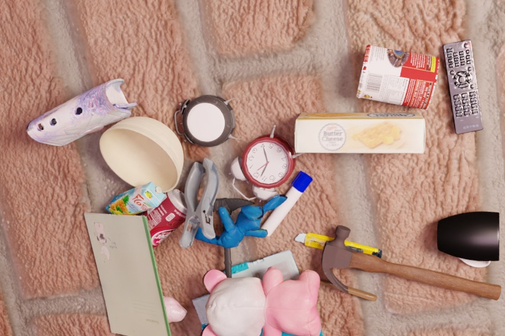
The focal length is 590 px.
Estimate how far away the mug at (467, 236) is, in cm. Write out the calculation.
Edges: (436, 239), (499, 239)
Physical size across the line of sight ≈ 10.9 cm
Apparent size = 499 - 436 = 63 px
Distance from the camera = focal length × physical size / apparent size = 590 × 10.9 / 63 = 102.1 cm
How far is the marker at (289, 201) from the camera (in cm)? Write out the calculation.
Edges: (309, 175), (266, 235)
Physical size across the line of sight ≈ 13.4 cm
Apparent size = √((309 - 266)² + (235 - 175)²) = 74 px
Distance from the camera = focal length × physical size / apparent size = 590 × 13.4 / 74 = 106.8 cm
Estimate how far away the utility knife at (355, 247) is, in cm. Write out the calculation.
Edges: (295, 236), (382, 255)
Physical size across the line of sight ≈ 16.2 cm
Apparent size = √((382 - 295)² + (255 - 236)²) = 89 px
Distance from the camera = focal length × physical size / apparent size = 590 × 16.2 / 89 = 107.4 cm
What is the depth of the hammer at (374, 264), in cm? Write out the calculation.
Edges: (335, 236), (498, 299)
Physical size across the line of sight ≈ 31.3 cm
Apparent size = √((498 - 335)² + (299 - 236)²) = 175 px
Distance from the camera = focal length × physical size / apparent size = 590 × 31.3 / 175 = 105.5 cm
